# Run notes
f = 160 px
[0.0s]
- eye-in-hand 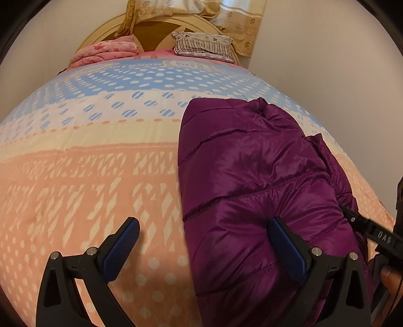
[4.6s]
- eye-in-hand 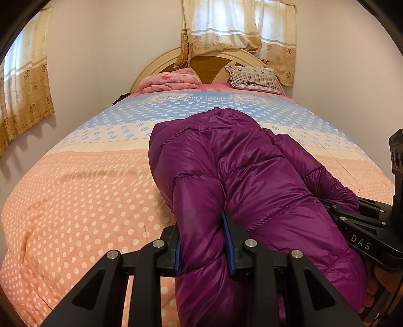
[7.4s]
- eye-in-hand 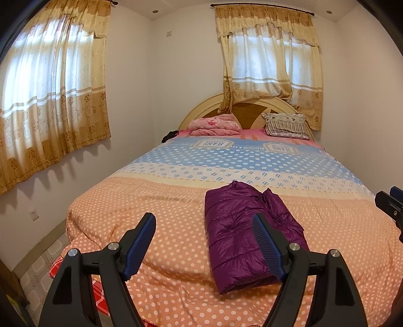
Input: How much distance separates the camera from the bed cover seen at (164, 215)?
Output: approximately 18.7 in
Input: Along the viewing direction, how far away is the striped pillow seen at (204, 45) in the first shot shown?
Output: approximately 39.5 in
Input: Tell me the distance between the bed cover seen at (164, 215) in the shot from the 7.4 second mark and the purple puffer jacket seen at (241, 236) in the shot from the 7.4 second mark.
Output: approximately 10.5 in
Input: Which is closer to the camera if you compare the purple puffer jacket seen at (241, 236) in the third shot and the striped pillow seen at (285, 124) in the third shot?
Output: the purple puffer jacket
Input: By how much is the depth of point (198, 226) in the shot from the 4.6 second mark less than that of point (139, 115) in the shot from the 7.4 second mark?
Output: 72.4 in
